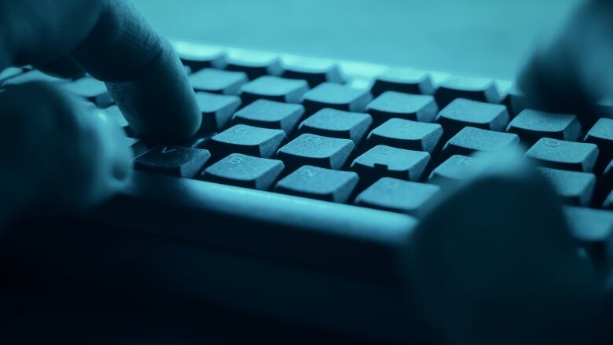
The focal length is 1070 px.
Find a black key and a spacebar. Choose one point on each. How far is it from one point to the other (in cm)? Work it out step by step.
Black key: pixel (319, 184), depth ≈ 24.7 cm
Spacebar: pixel (265, 224), depth ≈ 22.9 cm
Difference across the image ≈ 1.4 cm
Depth difference = 24.7 − 22.9 = 1.8 cm
Distance = √(difference across the image² + depth difference²) = √(1.4² + 1.8²) = 2.3 cm
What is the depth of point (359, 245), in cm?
21.9
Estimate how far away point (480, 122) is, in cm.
27.2
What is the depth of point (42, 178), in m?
0.206
